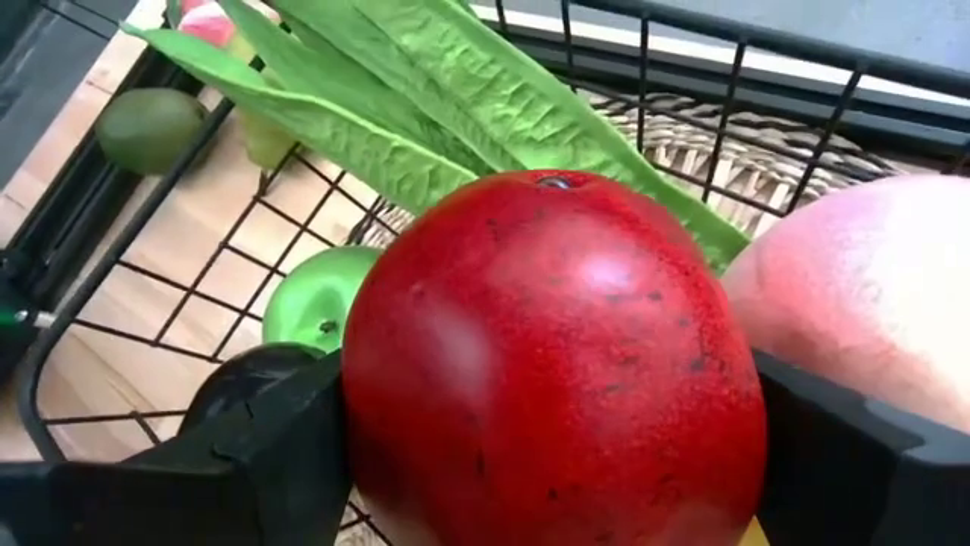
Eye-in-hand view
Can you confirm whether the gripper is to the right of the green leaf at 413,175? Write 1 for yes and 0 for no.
1
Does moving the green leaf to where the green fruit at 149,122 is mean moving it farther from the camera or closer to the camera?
Farther
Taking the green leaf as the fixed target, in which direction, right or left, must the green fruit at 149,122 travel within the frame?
Right
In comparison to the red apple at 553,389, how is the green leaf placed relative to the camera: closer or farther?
Farther
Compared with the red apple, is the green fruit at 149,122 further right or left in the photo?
Left
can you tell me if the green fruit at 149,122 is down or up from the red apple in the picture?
Up
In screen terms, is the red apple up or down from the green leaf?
Down
